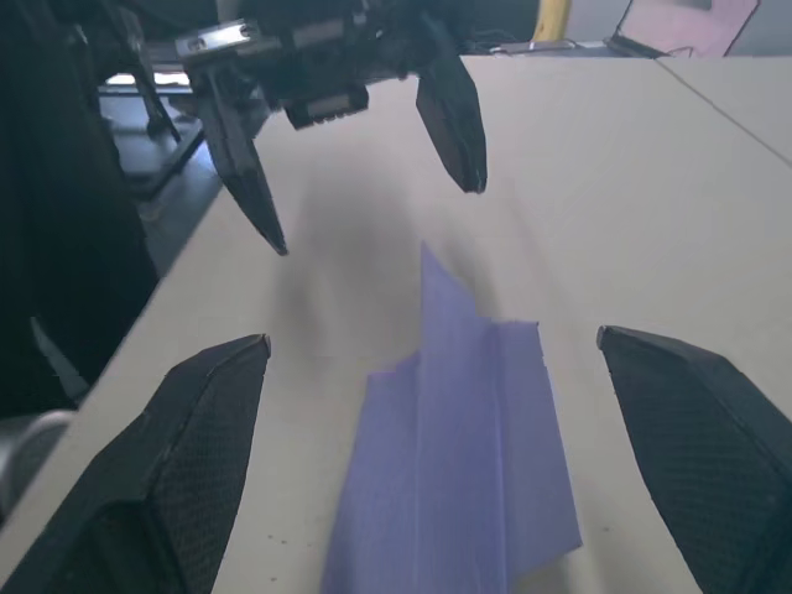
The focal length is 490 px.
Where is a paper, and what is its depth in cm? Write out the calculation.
Position in the image: (472, 407)
Edge pixels: (360, 417), (565, 465)
Size in pixels = sqrt((565 - 360)^2 + (465 - 417)^2) = 211 px
Real size ≈ 7.0 cm
Distance from the camera = focal length * real size / size in pixels = 490 * 7.0 / 211 = 16.3 cm
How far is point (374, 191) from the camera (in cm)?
29.3
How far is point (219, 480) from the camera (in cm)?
7.4
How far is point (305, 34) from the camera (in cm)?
16.7
